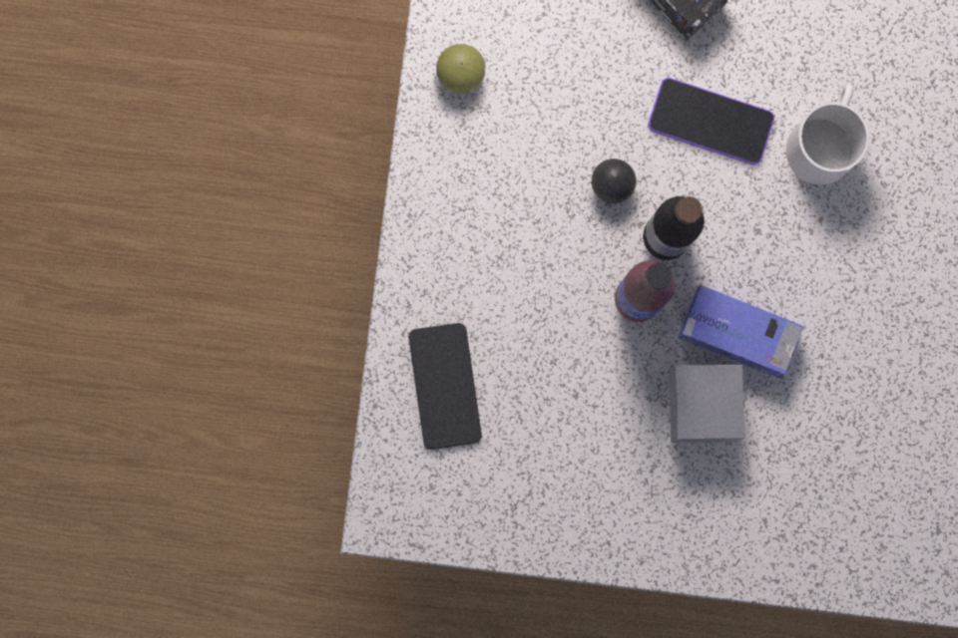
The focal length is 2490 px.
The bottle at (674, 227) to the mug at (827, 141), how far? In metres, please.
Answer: 0.31 metres.
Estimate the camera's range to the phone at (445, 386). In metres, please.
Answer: 3.08 metres.
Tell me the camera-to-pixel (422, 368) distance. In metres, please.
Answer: 3.09 metres.
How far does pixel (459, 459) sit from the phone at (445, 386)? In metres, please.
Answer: 0.09 metres.
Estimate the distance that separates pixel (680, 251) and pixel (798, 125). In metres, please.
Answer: 0.22 metres.
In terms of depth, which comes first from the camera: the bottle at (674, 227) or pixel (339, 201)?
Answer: The bottle at (674, 227).
